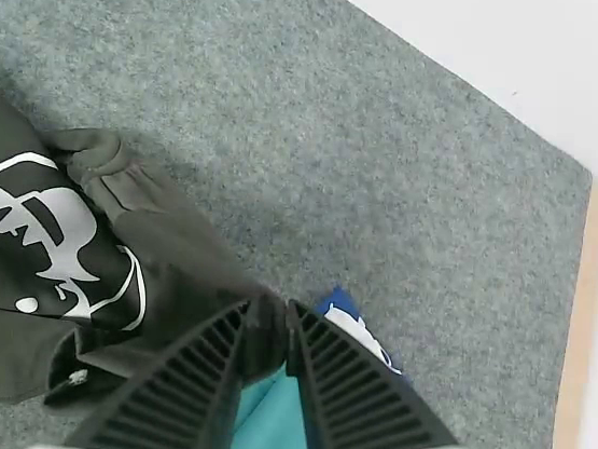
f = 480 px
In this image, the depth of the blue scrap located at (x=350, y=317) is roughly 34.8 cm.
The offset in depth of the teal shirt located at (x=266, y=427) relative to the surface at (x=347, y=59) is -12.9 cm.
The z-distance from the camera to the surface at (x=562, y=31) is 37.6 cm.
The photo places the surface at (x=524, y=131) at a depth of 48.6 cm.
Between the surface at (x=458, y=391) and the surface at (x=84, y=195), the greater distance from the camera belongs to the surface at (x=458, y=391).
